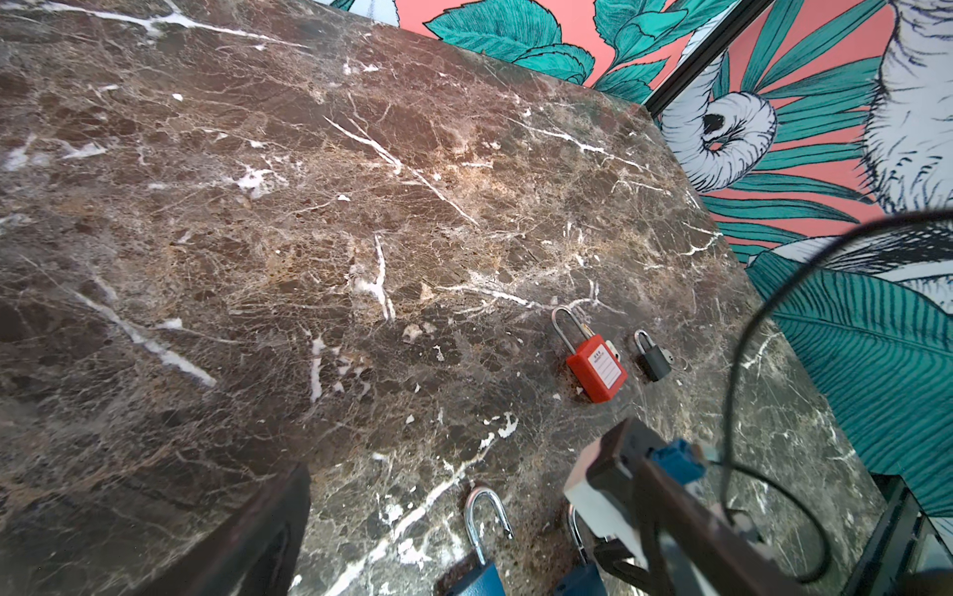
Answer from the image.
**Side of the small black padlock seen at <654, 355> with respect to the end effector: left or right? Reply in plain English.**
The small black padlock seen at <654, 355>? right.

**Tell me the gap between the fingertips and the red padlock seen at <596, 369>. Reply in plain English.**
The gap is 23.5 cm.

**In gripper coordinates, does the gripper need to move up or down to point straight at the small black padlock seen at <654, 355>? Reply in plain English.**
It's down.

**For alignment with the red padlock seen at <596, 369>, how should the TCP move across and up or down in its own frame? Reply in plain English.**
You'd move 11.9 cm right and 10.6 cm down.

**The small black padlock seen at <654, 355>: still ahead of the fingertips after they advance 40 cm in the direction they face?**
No

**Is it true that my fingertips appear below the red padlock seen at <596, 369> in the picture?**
Yes.

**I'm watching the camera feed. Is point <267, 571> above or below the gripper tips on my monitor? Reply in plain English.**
In the image, point <267, 571> is below the gripper tips.

